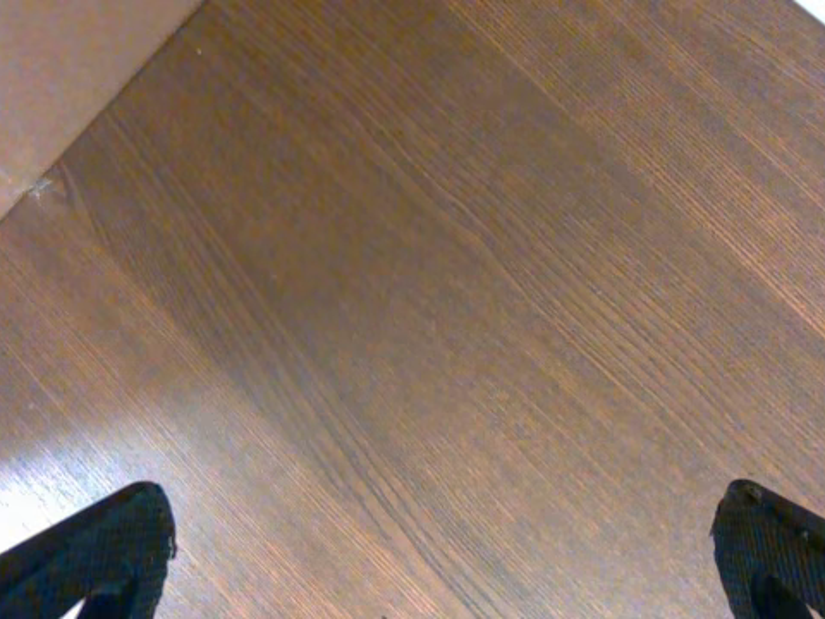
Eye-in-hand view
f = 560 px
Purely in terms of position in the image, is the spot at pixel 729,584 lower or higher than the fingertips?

Lower

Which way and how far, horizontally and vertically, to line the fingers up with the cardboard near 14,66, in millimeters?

Left: 261 mm; up: 58 mm

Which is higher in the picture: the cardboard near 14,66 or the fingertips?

The cardboard near 14,66

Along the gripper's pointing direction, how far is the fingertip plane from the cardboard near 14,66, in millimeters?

About 290 mm

